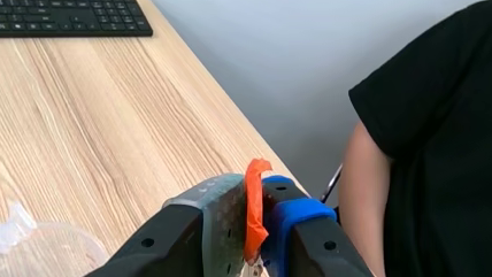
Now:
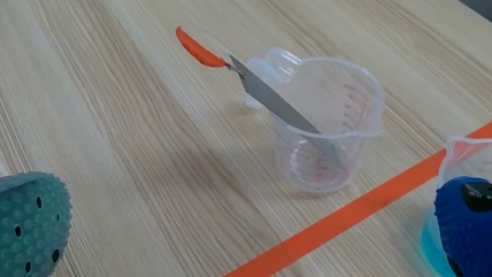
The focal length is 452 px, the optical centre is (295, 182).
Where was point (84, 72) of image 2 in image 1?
out of view
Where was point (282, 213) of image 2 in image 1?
out of view
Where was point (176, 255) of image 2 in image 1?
out of view
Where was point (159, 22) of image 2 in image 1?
out of view
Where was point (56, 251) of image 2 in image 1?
on the gripper
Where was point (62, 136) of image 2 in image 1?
out of view
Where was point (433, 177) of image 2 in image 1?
out of view
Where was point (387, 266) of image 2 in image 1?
out of view
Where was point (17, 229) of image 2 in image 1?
on the gripper
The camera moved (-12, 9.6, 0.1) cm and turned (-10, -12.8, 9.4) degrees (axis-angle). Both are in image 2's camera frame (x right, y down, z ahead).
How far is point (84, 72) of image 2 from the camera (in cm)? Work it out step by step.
Same point in image 1: out of view, so can't triangulate
Depth: about 48.2 cm
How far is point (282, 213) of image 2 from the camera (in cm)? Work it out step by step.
Same point in image 1: out of view, so can't triangulate
Depth: about 39.0 cm
